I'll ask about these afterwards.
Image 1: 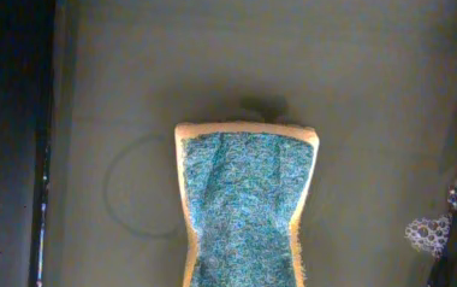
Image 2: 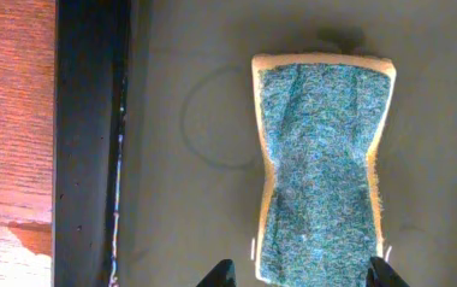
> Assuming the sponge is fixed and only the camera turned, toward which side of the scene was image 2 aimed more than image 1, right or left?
left
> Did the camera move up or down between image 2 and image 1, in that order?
up
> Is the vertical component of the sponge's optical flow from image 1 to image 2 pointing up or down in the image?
up
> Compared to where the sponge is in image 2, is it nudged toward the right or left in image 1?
left
